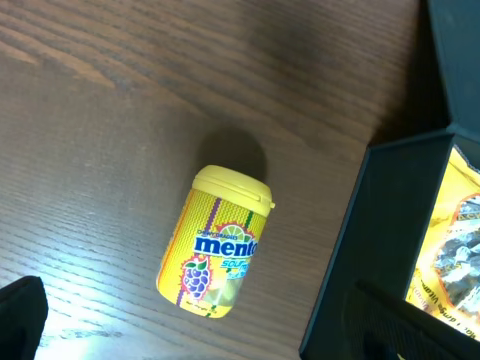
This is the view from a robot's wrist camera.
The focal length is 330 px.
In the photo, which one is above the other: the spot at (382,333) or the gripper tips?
the gripper tips
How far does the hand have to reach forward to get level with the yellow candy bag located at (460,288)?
roughly 82 millimetres
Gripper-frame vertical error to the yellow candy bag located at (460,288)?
down: 78 millimetres
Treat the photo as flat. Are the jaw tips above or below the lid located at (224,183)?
below
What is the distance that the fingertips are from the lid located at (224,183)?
roughly 115 millimetres
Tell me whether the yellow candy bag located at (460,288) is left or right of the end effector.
right
